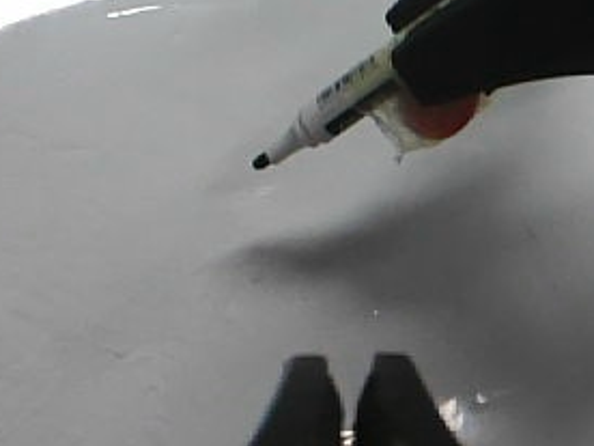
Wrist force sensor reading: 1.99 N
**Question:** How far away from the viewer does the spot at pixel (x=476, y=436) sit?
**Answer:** Roughly 373 millimetres.

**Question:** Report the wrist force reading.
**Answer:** 1.99 N

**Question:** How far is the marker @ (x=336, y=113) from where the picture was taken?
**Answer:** The marker @ (x=336, y=113) sits about 312 millimetres away.

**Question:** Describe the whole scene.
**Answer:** An uncapped white marker with a black tip is held by a dark object at the upper right, with something round and red beside it. Below is a plain grey surface with a soft shadow across it. Two dark gripper fingers show at the bottom edge, near some bright reflections.

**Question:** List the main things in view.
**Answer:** Marker, black holder, red round object, gripper fingers, grey surface

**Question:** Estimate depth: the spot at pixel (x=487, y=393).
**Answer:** It's roughly 378 millimetres from the lens.

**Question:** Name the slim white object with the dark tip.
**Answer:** It is a marker pen with its cap off.

